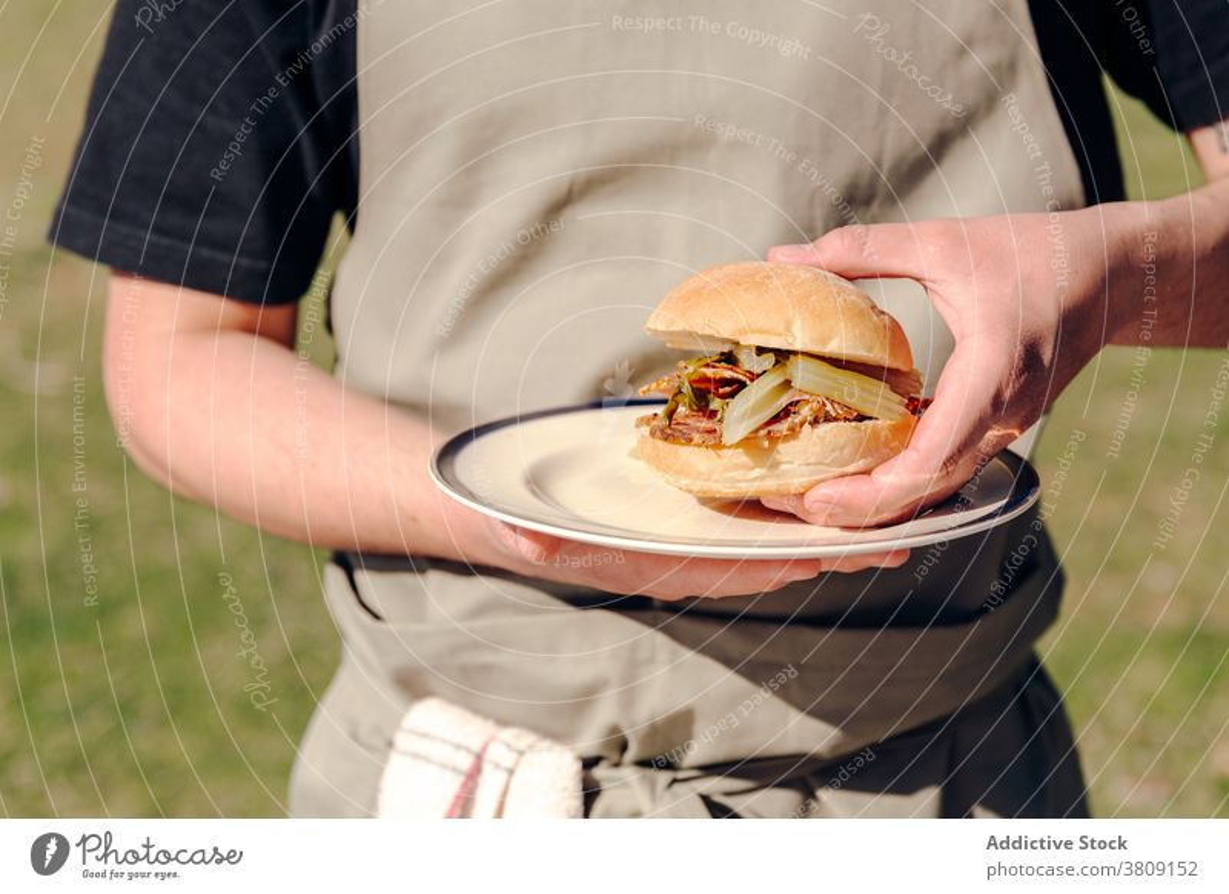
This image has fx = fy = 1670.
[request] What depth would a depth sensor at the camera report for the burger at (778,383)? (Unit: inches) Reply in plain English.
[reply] The estimated depth of the burger at (778,383) from the camera is 28.8in.
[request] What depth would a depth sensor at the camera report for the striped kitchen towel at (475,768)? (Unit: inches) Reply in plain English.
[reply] The estimated depth of the striped kitchen towel at (475,768) from the camera is 28.8in.
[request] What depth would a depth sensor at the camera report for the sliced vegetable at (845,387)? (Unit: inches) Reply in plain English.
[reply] The estimated depth of the sliced vegetable at (845,387) from the camera is 28.5in.
